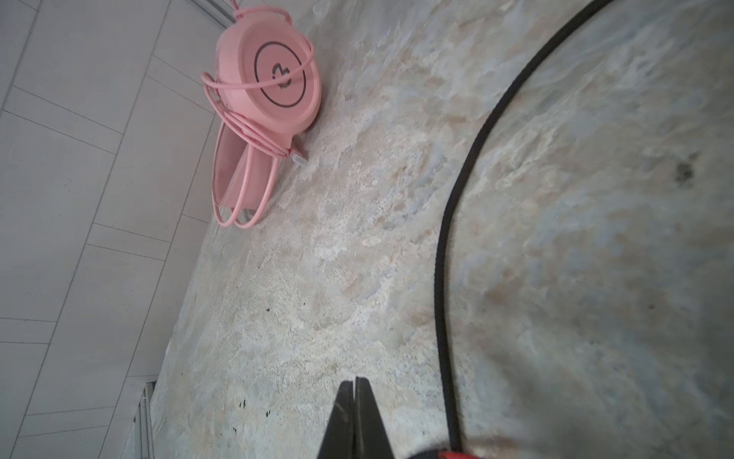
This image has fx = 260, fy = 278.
> Range to the surface at <308, 200>? I need it in m.
0.262 m.
> I want to know how far the surface at <450, 292> is from the camera. I need it in m.
0.134 m.
> Give the depth of the surface at <237, 105> relative to the camera. I need it in m.
0.242 m.
> So how far is the surface at <427, 21> from the surface at <655, 297>? I need it in m.
0.214 m.
> Checking: how far is the surface at <427, 21> from my camera right now? I need it in m.
0.198 m.
> How far is the surface at <450, 292> away from the surface at <237, 105>? I need it in m.
0.242 m.
